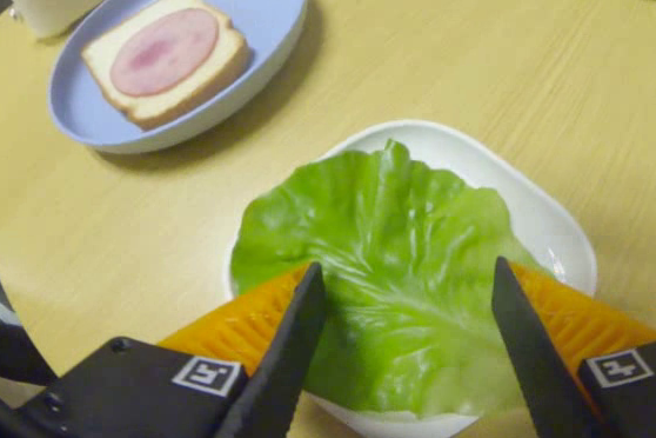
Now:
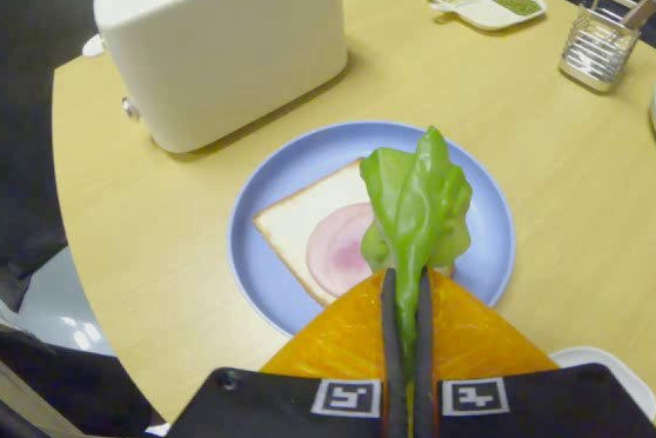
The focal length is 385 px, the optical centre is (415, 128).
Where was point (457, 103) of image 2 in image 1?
out of view
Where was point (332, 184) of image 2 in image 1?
[155, 7]
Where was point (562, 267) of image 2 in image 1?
[396, 50]
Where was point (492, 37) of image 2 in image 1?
out of view
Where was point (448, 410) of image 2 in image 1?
on the gripper
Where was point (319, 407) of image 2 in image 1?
on the gripper
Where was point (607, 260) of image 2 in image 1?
[460, 41]
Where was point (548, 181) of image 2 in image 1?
out of view
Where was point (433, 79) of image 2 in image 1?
out of view
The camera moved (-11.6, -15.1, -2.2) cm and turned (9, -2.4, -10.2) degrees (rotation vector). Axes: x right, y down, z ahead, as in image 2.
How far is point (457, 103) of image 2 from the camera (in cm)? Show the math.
Same point in image 1: out of view, so can't triangulate
Depth by eye ~ 40.9 cm
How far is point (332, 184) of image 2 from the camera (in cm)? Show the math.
Same point in image 1: (155, 7)
Lens distortion: too large to triangulate
Depth by eye ~ 28.3 cm
